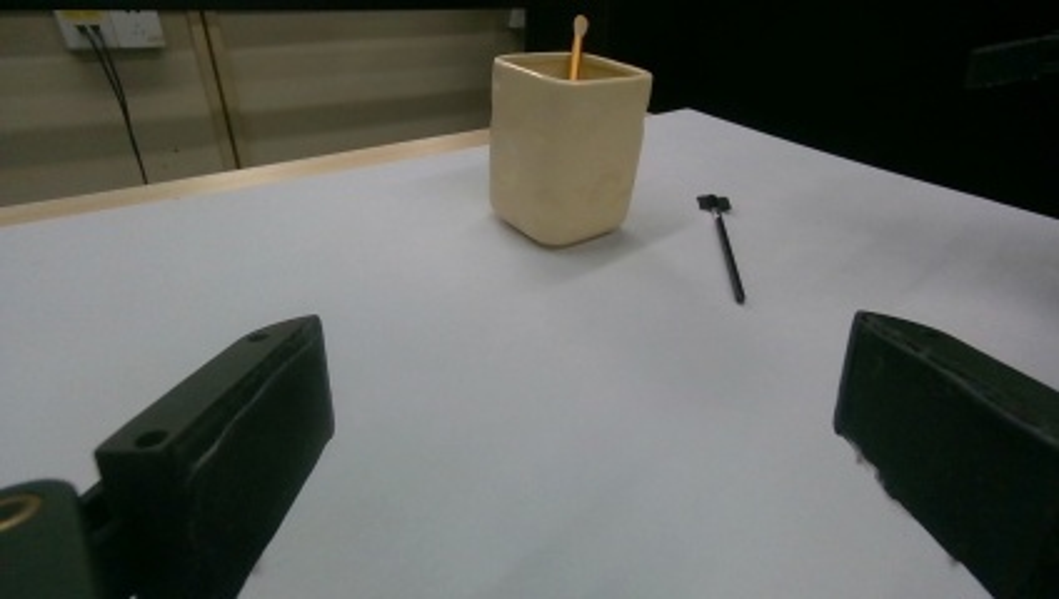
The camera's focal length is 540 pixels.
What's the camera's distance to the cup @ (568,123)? 31.3cm
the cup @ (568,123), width 9.7cm
